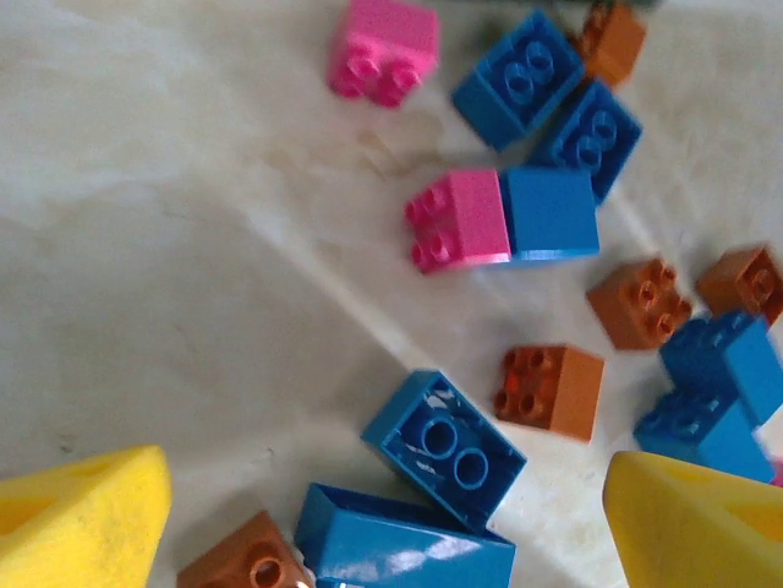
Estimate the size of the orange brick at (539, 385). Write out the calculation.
True size ≈ 3.4 cm
Edges: (506, 378), (597, 398)
Apparent size = √((597 − 506)² + (398 − 378)²) = 93 px
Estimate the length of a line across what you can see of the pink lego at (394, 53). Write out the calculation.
True size ≈ 3.6 cm
Edges: (336, 40), (437, 64)
Apparent size = √((437 − 336)² + (64 − 40)²) = 104 px
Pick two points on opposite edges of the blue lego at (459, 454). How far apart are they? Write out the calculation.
True size ≈ 5.1 cm
Edges: (392, 398), (505, 493)
Apparent size = √((505 − 392)² + (493 − 398)²) = 148 px
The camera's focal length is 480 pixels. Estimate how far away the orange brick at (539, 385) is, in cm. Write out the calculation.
Depth = focal length × true size / apparent size = 480 × 3.4 / 93 = 17.5 cm
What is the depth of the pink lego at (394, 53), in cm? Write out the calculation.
Depth = focal length × true size / apparent size = 480 × 3.6 / 104 = 16.6 cm
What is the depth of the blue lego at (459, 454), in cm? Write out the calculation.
Depth = focal length × true size / apparent size = 480 × 5.1 / 148 = 16.5 cm
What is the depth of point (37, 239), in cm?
14.3
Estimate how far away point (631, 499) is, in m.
0.085
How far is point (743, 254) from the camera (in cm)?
23.3
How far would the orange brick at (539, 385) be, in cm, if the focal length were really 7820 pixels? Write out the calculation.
Depth = focal length × true size / apparent size = 7820 × 3.4 / 93 = 285.9 cm
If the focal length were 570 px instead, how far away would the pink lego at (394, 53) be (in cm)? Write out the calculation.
Depth = focal length × true size / apparent size = 570 × 3.6 / 104 = 19.7 cm
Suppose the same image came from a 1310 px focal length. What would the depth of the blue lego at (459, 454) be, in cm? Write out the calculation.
Depth = focal length × true size / apparent size = 1310 × 5.1 / 148 = 45.1 cm
